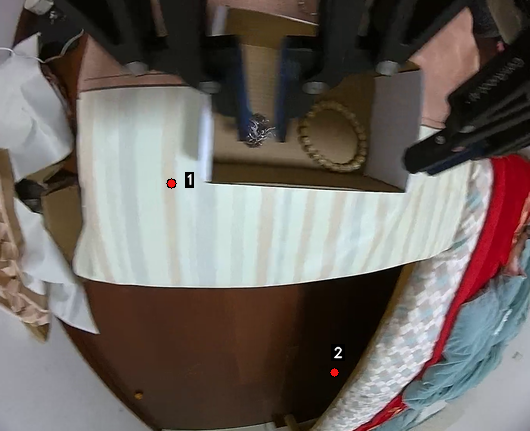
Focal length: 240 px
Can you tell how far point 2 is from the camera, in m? 1.236
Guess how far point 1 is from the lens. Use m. 0.203
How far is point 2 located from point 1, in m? 1.558
